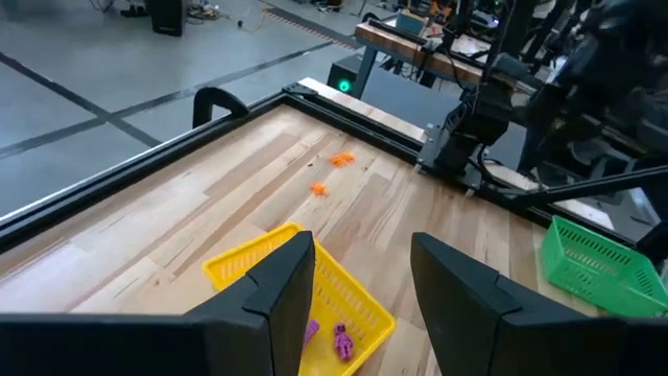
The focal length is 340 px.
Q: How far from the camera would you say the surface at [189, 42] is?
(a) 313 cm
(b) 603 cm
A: (a)
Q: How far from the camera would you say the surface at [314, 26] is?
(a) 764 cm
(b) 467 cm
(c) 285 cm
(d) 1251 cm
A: (b)
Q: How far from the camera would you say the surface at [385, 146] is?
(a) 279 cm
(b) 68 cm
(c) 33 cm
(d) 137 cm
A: (b)
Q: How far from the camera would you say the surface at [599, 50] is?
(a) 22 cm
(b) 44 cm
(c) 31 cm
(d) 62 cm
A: (c)
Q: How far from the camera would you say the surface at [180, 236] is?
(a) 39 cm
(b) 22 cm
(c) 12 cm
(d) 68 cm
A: (a)
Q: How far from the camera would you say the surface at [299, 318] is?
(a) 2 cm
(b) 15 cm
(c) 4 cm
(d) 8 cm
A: (d)
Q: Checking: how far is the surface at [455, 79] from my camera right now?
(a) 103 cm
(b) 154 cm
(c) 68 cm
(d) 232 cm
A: (b)
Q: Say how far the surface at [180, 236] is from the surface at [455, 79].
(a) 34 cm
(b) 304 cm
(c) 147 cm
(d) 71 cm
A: (c)
